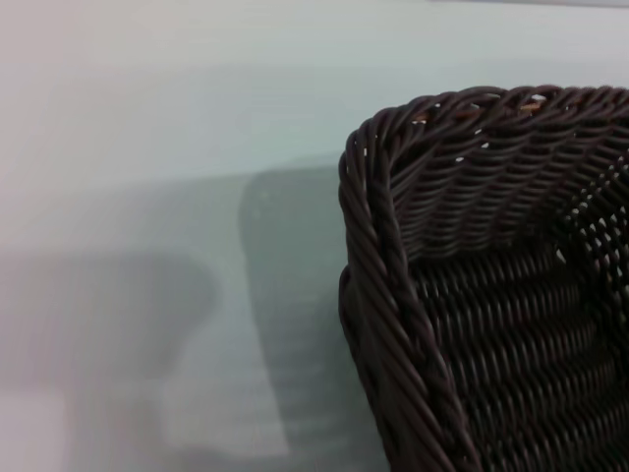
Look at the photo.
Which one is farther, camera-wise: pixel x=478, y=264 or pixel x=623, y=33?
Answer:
The farther one is pixel x=623, y=33.
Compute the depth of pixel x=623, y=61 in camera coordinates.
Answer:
I'd estimate 45.2 cm.
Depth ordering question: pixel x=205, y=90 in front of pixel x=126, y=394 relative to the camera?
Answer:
No
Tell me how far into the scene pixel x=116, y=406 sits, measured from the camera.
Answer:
Roughly 23.2 cm.
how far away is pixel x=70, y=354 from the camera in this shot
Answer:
23.5 cm, roughly.
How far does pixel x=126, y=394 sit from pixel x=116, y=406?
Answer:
Best guess: 0.6 cm.
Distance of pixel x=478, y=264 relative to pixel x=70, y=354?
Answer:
~19.9 cm
